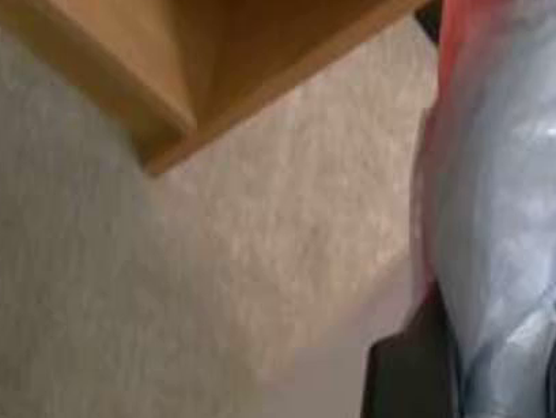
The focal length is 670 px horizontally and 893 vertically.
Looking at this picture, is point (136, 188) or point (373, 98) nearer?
point (136, 188)

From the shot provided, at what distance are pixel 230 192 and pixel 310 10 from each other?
0.196 metres

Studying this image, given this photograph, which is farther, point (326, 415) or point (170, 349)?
point (326, 415)

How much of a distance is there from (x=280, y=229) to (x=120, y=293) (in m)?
0.173

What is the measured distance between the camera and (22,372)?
17.52 inches

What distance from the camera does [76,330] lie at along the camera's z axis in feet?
1.554

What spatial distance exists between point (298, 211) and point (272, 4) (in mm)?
211

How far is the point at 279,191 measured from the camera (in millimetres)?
636

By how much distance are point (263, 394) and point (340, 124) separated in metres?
0.250

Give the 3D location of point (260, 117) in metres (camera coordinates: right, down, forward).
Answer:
(-0.013, -0.061, 0.637)

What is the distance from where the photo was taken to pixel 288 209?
64.0cm

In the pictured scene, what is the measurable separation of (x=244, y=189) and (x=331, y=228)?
0.113 meters

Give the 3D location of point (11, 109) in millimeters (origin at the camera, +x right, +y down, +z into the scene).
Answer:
(-165, -45, 477)

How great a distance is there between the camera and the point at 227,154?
1.969 ft

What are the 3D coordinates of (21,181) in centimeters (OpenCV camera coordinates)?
(-15.9, -1.1, 47.2)

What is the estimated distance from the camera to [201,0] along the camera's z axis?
0.510 meters

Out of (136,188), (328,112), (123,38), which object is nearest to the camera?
(123,38)

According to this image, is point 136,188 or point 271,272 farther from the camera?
point 271,272

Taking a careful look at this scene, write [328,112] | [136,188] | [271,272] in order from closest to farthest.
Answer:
[136,188]
[271,272]
[328,112]

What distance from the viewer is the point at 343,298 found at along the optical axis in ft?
2.199

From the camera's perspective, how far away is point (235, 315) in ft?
1.859

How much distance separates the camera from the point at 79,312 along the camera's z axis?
0.478 metres

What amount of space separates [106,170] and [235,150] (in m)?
0.127
